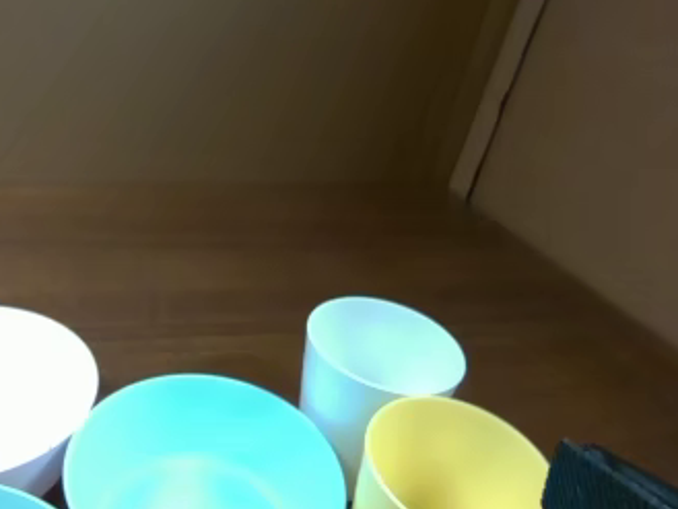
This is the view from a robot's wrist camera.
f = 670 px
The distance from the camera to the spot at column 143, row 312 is 45.3 centimeters.
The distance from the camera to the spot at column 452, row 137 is 79.2 centimeters.
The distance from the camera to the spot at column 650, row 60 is 60.5 centimeters.
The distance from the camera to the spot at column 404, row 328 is 36.4 centimeters.
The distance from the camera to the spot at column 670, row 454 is 45.7 centimeters.
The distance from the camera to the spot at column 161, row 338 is 43.2 centimeters.
